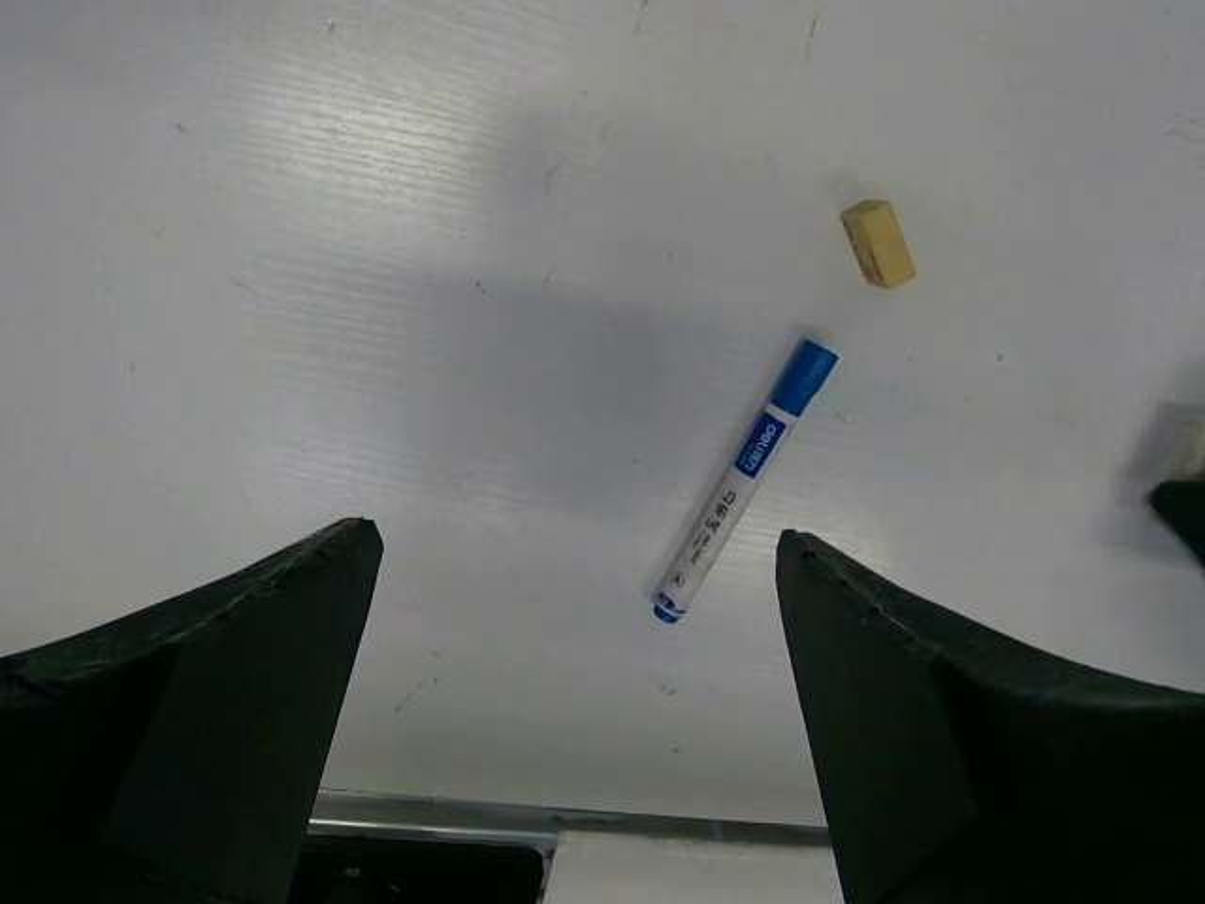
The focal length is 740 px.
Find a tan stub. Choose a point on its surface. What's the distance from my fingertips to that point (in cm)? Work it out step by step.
Where the fingertips would meet: at (572, 541), depth: about 14.9 cm
Tan stub: at (878, 243), depth: about 28.5 cm
Forward = object depth - fingertip depth = 28.5 - 14.9 = 13.6 cm
Right of the fingertips: about 11.3 cm
Down from the fingertips: about -10.0 cm
Distance = sqrt(forward^2 + right^2 + down^2) = sqrt(13.6^2 + 11.3^2 + (-10.0)^2) = 20.3 cm
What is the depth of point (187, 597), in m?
0.101
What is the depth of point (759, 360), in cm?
31.7
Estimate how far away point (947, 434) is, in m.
0.341
